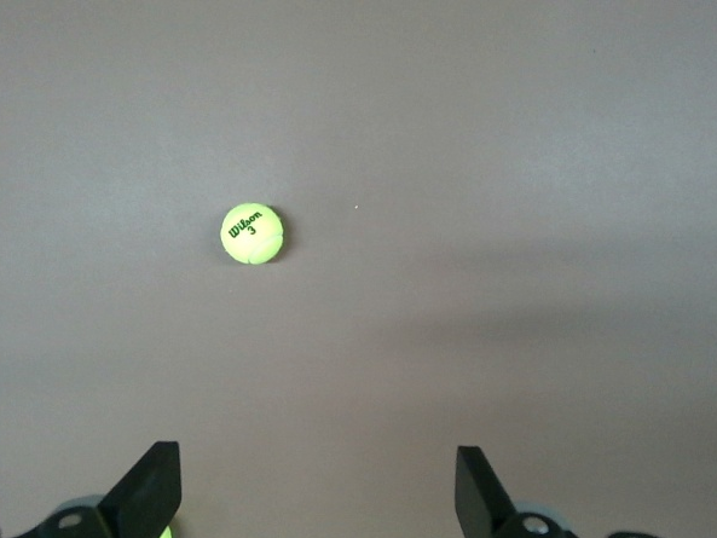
<question>If the end effector should aim straight at the ball located at <252, 230>, what in-plane move is needed?</question>
<answer>left by 93 millimeters, up by 102 millimeters</answer>
<question>Is the ball located at <252, 230> beyond where the jaws end up after a 140 millimeters advance along their pointing direction? Yes or no?</question>
<answer>yes</answer>
